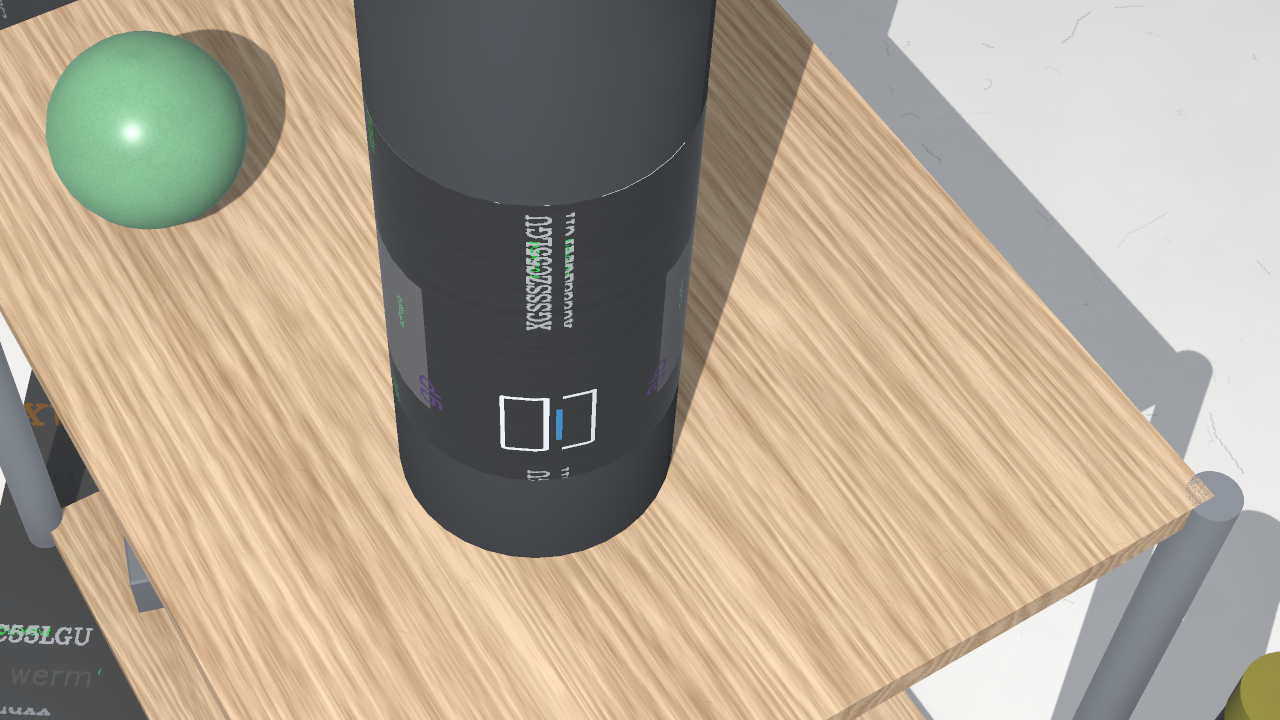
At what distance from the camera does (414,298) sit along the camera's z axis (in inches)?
19.20

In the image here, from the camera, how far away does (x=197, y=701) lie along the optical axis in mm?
827

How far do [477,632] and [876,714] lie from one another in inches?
12.71

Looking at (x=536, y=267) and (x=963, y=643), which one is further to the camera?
(x=963, y=643)

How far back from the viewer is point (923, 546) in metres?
0.572

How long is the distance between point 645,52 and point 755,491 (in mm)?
193

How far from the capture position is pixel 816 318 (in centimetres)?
61.4

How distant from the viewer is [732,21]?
67.9 centimetres

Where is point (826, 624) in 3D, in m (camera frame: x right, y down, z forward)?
(0.049, 0.070, 0.557)

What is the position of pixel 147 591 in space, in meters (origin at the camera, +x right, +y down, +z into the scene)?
(-0.195, 0.092, 0.836)

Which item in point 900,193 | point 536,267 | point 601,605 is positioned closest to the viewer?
point 536,267

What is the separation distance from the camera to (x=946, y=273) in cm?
62.5

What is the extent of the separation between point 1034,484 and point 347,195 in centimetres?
21.9

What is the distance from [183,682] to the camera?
2.729 ft

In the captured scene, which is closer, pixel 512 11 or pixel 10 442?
pixel 512 11

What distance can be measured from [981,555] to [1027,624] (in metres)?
0.316

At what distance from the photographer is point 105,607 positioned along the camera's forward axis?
33.43 inches
